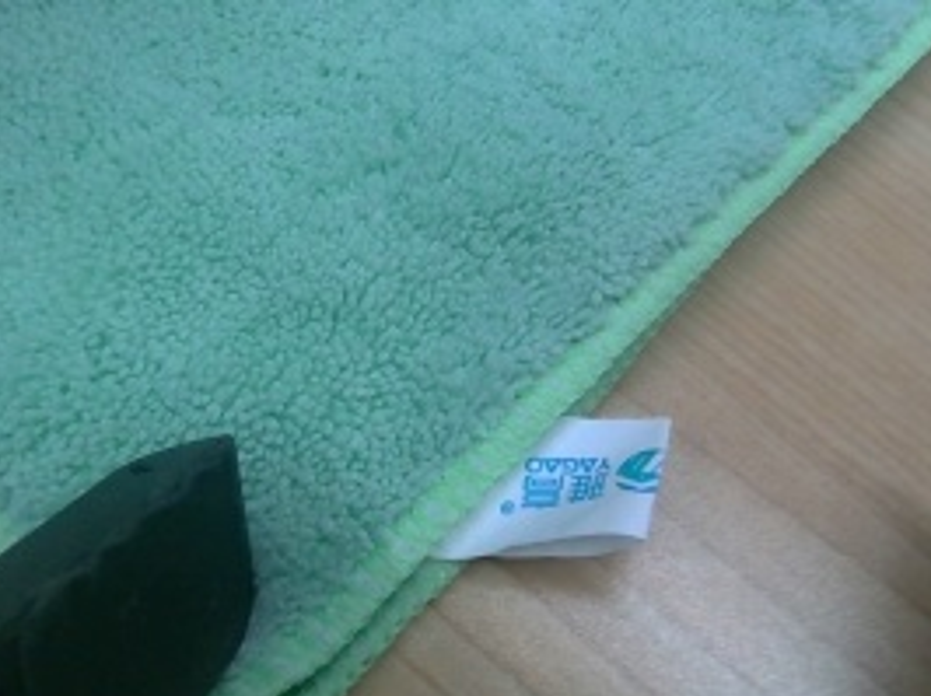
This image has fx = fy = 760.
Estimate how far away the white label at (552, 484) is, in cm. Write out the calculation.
Real size: about 1.6 cm
Edges: (551, 432), (554, 554)
Size in the image = sqrt((554 - 551)^2 + (554 - 432)^2) = 122 px
Distance = focal length * real size / size in the image = 760 * 1.6 / 122 = 10.0 cm
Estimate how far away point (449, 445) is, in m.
0.10
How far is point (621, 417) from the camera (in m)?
0.11
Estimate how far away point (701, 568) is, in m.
0.10
